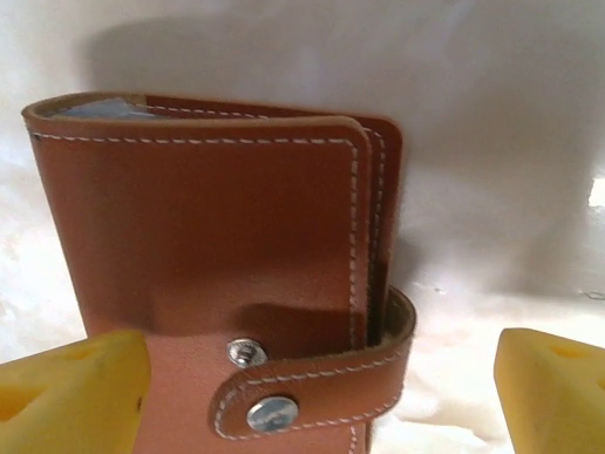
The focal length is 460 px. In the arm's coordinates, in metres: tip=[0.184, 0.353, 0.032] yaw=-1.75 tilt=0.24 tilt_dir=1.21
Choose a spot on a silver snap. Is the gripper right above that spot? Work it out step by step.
Silver snap: pixel (273, 413)
Going straight down, the gripper lands at: (322, 351)
Gap right in the picture ≈ -0.008 m
Gap up in the picture ≈ -0.010 m
Picture right, in the arm's axes = (cos(yaw), sin(yaw)) = (cos(-1.75), sin(-1.75)) = (-0.178, -0.984)
Picture up, in the arm's axes = (-sin(yaw), cos(yaw)) = (0.984, -0.178)
Move = gap right × picture right + gap up × picture up = -0.008 × (-0.178, -0.984) + (-0.010) × (0.984, -0.178) = (-0.008, 0.010) m
Target = tip + move = (0.184, 0.353) + (-0.008, 0.010) = (0.176, 0.363) m
Distance to move = √((-0.008)² + 0.010²) = 0.013 m
Lined up (within 0.02 m)? 0.013 < 0.02, so yes
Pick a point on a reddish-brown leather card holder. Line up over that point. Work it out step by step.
Reddish-brown leather card holder: pixel (226, 228)
Going straight down, the gripper lands at: (322, 351)
Gap right in the picture ≈ -0.019 m
Gap up in the picture ≈ 0.026 m
Picture right, in the arm's axes = (cos(yaw), sin(yaw)) = (cos(-1.75), sin(-1.75)) = (-0.178, -0.984)
Picture up, in the arm's axes = (-sin(yaw), cos(yaw)) = (0.984, -0.178)
Move = gap right × picture right + gap up × picture up = -0.019 × (-0.178, -0.984) + 0.026 × (0.984, -0.178) = (0.029, 0.014) m
Target = tip + move = (0.184, 0.353) + (0.029, 0.014) = (0.213, 0.367) m
Distance to move = √(0.029² + 0.014²) = 0.032 m
Already lined up (within 0.02 m)? 0.032 ≥ 0.02, so no
